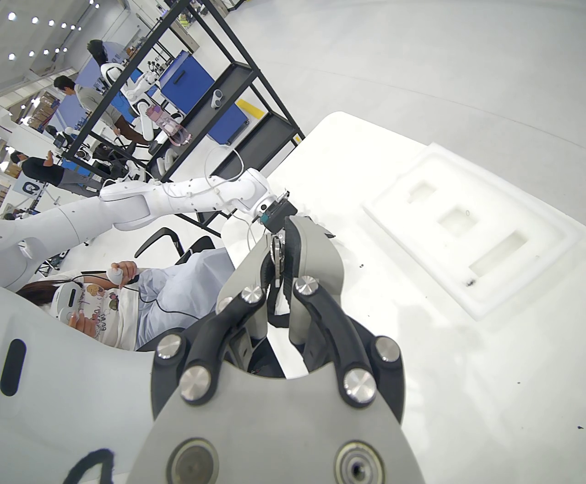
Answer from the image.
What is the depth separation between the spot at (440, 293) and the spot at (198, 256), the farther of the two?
40.7 cm
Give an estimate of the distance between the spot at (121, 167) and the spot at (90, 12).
397.9 cm
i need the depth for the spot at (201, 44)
432.9 cm
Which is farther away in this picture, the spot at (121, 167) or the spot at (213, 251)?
the spot at (121, 167)
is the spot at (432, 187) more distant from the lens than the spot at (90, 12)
no
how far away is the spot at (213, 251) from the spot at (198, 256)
5.5 cm
